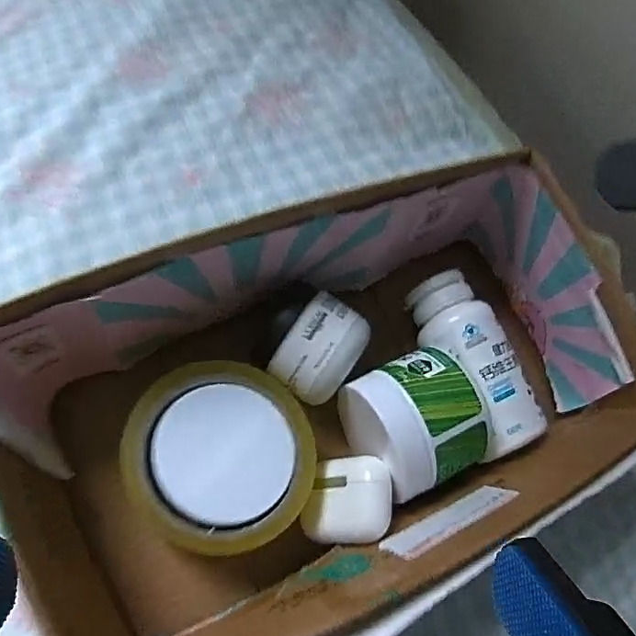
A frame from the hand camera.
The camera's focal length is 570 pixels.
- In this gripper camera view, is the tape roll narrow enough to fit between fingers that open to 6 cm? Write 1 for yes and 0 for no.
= 0
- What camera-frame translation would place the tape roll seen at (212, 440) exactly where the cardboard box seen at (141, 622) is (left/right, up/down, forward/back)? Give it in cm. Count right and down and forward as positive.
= (-3.9, +9.9, +0.6)
